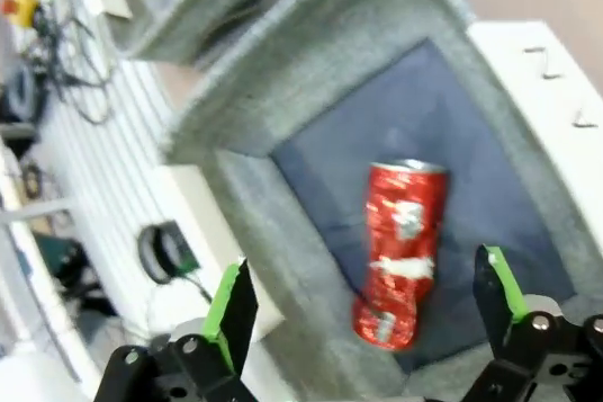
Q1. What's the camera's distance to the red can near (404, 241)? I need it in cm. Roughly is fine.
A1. 26cm.

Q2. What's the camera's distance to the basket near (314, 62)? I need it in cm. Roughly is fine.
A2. 29cm.

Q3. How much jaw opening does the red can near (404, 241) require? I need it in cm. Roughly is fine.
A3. 5cm.

